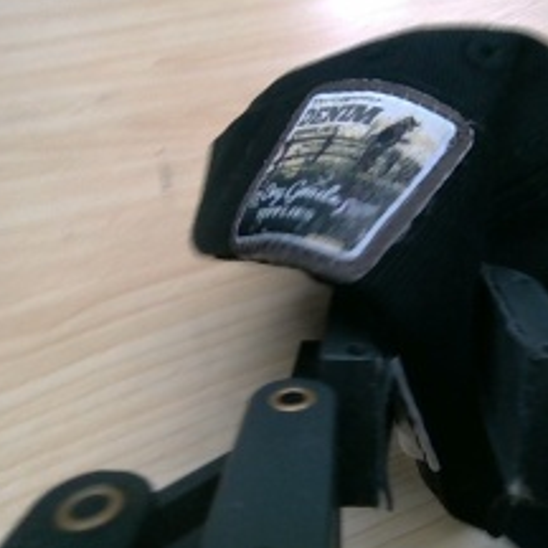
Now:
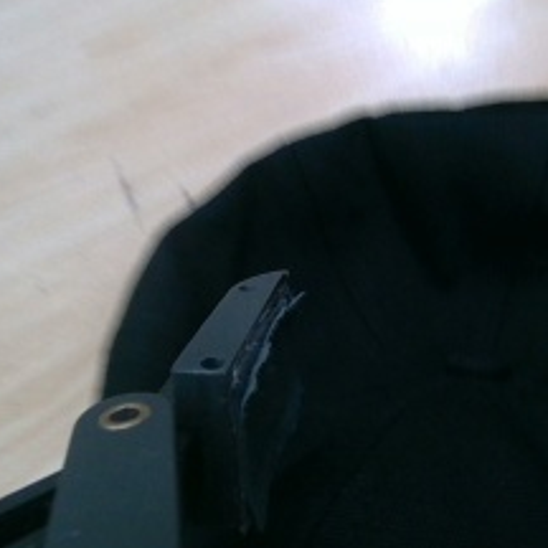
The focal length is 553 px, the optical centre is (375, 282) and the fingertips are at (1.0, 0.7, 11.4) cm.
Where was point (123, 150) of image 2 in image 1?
[167, 141]
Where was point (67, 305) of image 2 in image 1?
[87, 253]
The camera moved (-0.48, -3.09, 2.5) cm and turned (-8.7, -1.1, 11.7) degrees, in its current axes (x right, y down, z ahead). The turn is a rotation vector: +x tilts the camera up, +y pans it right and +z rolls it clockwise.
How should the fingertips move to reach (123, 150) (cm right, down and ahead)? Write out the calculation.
Same point in image 1: (167, 141)
Lens distortion: small
With the camera's turn undone = (167, 141) rotated by (8.7, 1.1, -11.7) degrees = (136, 96)
Parallax in y = 96 - 150 = -54 px
Pixels from centre = 96 - 282 = -186 px
Depth = (focal length · move down - pixels from centre · move ahead) / parallax = (553 · (-3.09) - (-186) · 2.5) / (-54) = (-1708.77 - (-465)) / (-54) = -1243.77 / (-54) = 23.0 cm
Right of the camera = (x - centre x) · depth / focal length = (123 - 375) · 23.0 / 553 = -10.5 cm
Down from the camera = (y - centre y) · depth / focal length = (150 - 282) · 23.0 / 553 = -5.5 cm
Offset = (right, down, depth) - fingertips = (-10.5, -5.5, 23.0) - (1.0, 0.7, 11.4) = (-11.5, -6.2, 11.6) cm
Is that point where the fingertips would close? no
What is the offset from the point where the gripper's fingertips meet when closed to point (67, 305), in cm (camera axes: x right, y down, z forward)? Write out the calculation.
Same point in image 1: (87, 253)
Lens distortion: small
With the camera's turn undone = (87, 253) rotated by (8.7, 1.1, -11.7) degrees = (89, 227)
Parallax in y = 227 - 305 = -78 px
Pixels from centre = 227 - 282 = -55 px
Depth = (focal length · move down - pixels from centre · move ahead) / parallax = (553 · (-3.09) - (-55) · 2.5) / (-78) = (-1708.77 - (-137.5)) / (-78) = -1571.27 / (-78) = 20.1 cm
Right of the camera = (x - centre x) · depth / focal length = (67 - 375) · 20.1 / 553 = -11.2 cm
Down from the camera = (y - centre y) · depth / focal length = (305 - 282) · 20.1 / 553 = 0.8 cm
Offset = (right, down, depth) - fingertips = (-11.2, 0.8, 20.1) - (1.0, 0.7, 11.4) = (-12.2, 0.1, 8.7) cm
Is that point where the fingertips would close? no
